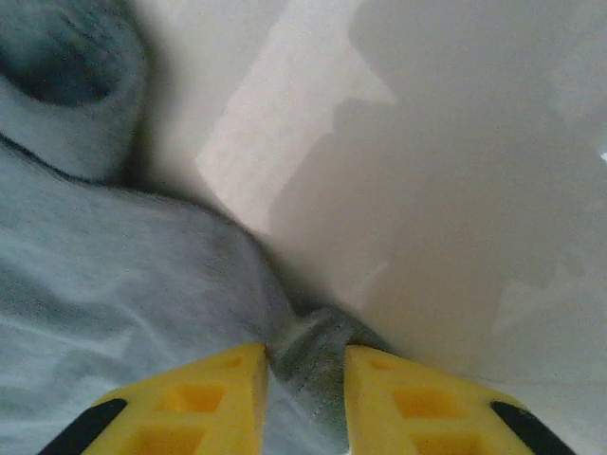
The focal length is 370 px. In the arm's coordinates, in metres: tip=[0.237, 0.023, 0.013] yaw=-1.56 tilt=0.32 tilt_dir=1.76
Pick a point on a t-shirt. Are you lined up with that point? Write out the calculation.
T-shirt: pixel (313, 371)
Where the gripper would land: (307, 360)
Gap right in the image: about 0.004 m
Gap up in the image: about 0.005 m, ignoring height (the point only appears below the landing spot because of the viewpoint)
Image right, in the arm's axes = (cos(yaw), sin(yaw)) = (cos(-1.56), sin(-1.56)) = (0.011, -1.000)
Image up, in the arm's axes = (-sin(yaw), cos(yaw)) = (1.000, 0.011)
Move = gap right * image right + gap up * image up = 0.004 * (0.011, -1.000) + 0.005 * (1.000, 0.011) = (0.005, -0.004) m
Target = tip + move = (0.237, 0.023) + (0.005, -0.004) = (0.242, 0.019) m
Distance to move = sqrt(0.005^2 + (-0.004)^2) = 0.006 m
Lined up (within 0.02 m)? 0.006 < 0.02, so yes
